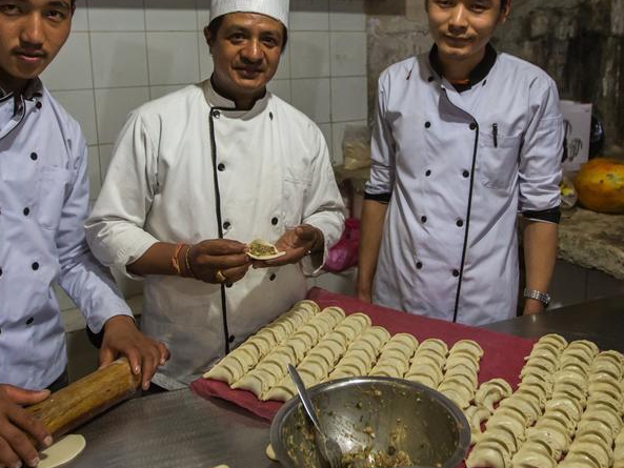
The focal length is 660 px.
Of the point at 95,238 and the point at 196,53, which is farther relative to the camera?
the point at 196,53

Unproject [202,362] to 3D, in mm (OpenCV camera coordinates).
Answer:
(-330, 388, 2037)

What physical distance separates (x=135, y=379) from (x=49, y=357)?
43 centimetres

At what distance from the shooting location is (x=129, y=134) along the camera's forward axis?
1930mm

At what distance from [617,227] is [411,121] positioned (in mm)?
1137

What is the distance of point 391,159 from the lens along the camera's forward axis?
2428 millimetres

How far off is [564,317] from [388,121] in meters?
0.93

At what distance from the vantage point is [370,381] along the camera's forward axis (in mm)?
1304

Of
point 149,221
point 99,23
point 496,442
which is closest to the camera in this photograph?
point 496,442

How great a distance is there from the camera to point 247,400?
146cm

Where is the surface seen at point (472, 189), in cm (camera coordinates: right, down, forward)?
(56, -16, 226)

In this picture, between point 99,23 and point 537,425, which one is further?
point 99,23

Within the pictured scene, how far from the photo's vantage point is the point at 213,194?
6.51ft

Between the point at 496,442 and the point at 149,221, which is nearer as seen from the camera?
the point at 496,442

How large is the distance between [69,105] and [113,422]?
2.21 metres

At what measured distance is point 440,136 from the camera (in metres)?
2.25

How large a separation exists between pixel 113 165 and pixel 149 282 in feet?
1.26

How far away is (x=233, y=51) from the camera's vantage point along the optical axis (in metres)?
1.85

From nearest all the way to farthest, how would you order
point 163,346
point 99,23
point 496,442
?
1. point 496,442
2. point 163,346
3. point 99,23

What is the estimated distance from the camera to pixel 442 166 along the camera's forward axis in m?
2.27

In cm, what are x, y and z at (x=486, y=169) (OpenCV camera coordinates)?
(61, -23, 225)

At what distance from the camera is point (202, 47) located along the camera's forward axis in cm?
351

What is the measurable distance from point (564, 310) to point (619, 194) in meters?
1.21
